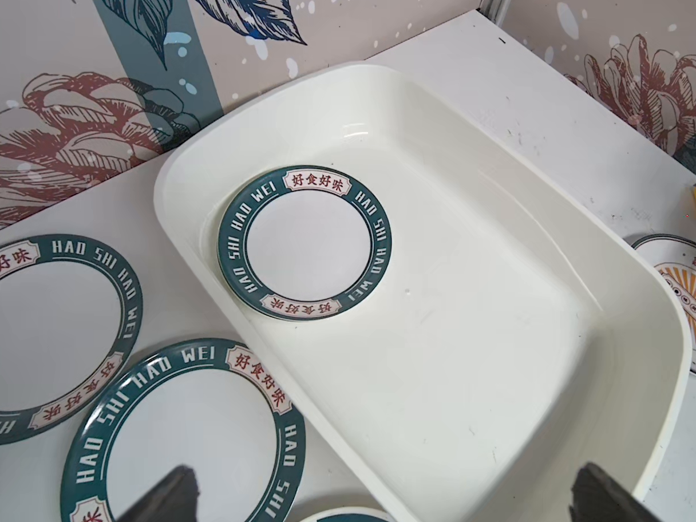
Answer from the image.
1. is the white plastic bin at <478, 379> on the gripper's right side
yes
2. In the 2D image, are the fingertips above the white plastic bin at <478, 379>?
No.
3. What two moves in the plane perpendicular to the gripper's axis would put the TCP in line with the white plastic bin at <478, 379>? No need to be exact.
Right 0.10 metres / down 0.19 metres.
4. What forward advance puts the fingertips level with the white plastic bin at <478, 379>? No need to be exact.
Approximately 0.24 metres.
